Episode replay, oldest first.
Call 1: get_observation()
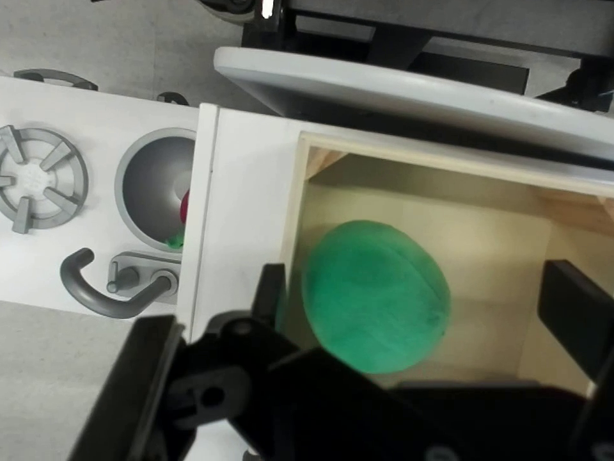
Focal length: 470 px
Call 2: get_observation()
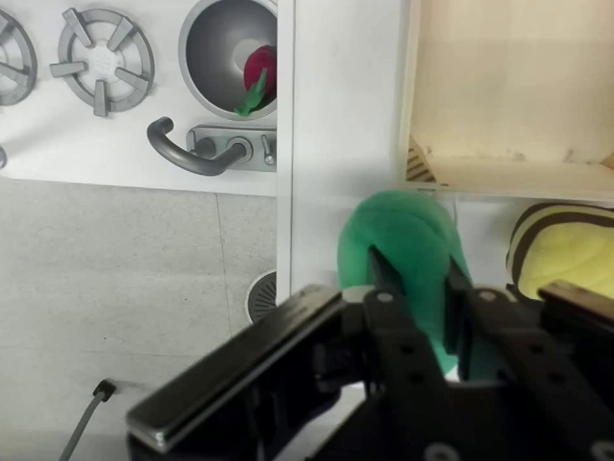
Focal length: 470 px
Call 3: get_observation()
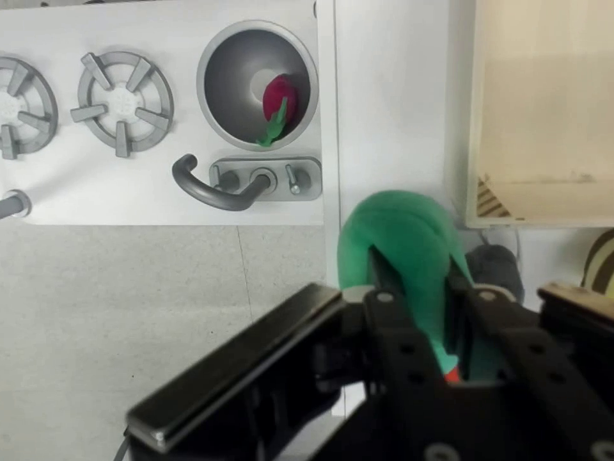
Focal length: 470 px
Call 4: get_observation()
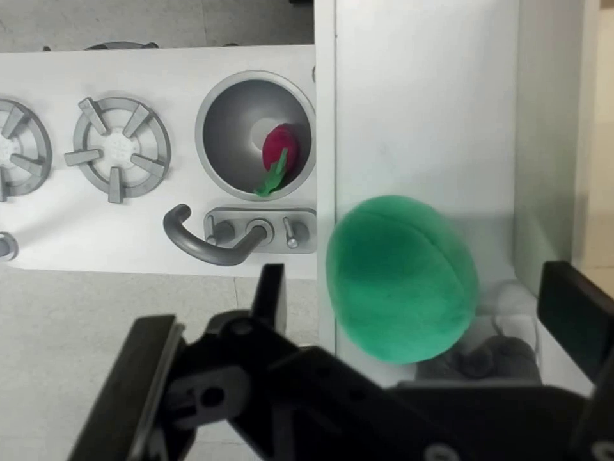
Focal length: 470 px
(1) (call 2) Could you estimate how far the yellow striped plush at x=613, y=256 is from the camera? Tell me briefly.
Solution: That's 21.5cm.
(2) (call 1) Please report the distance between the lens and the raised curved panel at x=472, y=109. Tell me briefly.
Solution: Depth: 17.8cm.
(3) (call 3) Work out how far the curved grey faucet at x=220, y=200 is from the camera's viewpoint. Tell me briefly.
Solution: The curved grey faucet at x=220, y=200 sits about 51.0cm away.
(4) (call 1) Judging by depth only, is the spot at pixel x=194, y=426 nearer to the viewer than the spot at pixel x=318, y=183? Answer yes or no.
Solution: Yes
